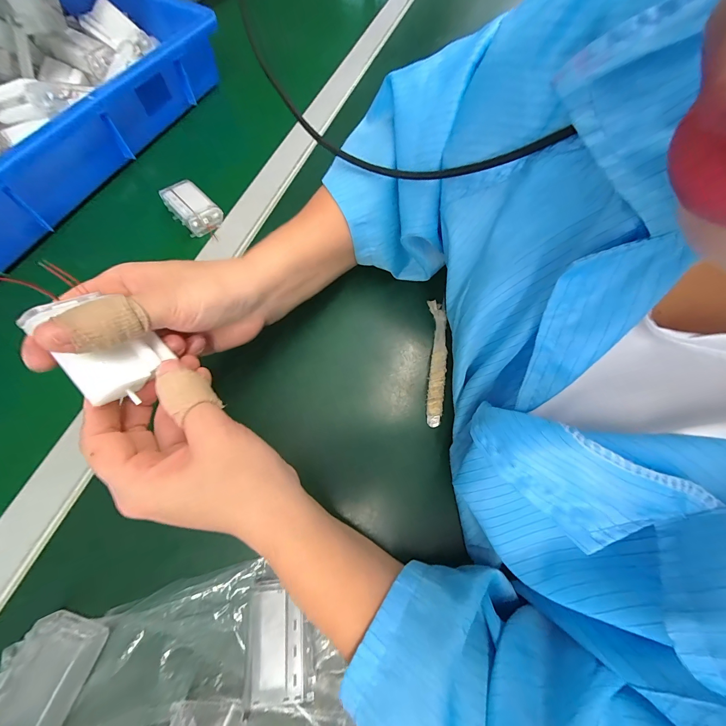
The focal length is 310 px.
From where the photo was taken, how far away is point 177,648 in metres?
0.20

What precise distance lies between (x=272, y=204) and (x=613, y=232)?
0.33 m

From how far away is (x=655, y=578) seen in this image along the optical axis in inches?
4.54

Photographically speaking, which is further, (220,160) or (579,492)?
(220,160)

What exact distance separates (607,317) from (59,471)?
0.38 meters

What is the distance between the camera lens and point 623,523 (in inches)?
5.12

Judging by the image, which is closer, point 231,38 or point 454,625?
point 454,625

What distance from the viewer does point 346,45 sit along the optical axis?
1407 millimetres

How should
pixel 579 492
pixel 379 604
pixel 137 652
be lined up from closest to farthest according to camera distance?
pixel 579 492 < pixel 379 604 < pixel 137 652

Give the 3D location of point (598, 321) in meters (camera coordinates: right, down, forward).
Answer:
(0.108, -0.019, 0.141)

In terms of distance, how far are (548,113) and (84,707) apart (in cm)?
44.1

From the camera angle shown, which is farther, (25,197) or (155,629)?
(25,197)

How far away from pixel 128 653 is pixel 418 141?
0.40 meters

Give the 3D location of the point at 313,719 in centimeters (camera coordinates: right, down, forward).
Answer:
(-2.9, 21.1, 18.3)

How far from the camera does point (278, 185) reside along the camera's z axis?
36.1 centimetres

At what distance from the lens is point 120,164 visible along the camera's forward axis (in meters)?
0.35

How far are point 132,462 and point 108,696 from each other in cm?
15.9

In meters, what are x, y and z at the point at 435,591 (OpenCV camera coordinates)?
(0.039, 0.124, 0.168)

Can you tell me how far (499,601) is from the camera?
0.658 ft

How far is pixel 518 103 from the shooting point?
184 mm

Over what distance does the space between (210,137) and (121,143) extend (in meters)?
0.14

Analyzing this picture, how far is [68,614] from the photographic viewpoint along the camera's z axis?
0.645 feet

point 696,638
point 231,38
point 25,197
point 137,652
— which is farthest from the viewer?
point 231,38
